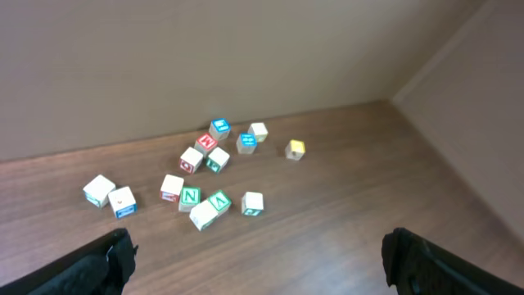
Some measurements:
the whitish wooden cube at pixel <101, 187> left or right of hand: left
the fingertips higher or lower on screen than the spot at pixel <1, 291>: higher
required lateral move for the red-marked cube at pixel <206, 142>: left
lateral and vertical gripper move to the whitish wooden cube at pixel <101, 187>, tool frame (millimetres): left 236; down 149
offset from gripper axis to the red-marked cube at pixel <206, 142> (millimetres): left 105; down 138
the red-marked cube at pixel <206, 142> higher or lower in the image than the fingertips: higher
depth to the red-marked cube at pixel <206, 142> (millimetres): 497
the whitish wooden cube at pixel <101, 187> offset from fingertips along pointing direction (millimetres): 249
